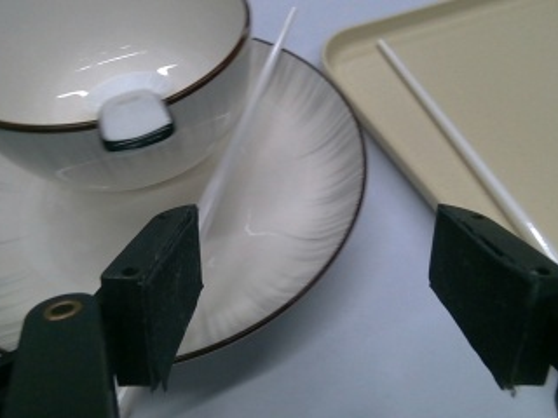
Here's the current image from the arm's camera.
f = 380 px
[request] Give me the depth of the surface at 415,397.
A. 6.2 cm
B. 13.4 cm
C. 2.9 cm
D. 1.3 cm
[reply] B
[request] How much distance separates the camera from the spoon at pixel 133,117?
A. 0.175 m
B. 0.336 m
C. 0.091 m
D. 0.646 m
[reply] C
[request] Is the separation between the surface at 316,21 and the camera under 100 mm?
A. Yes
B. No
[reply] B
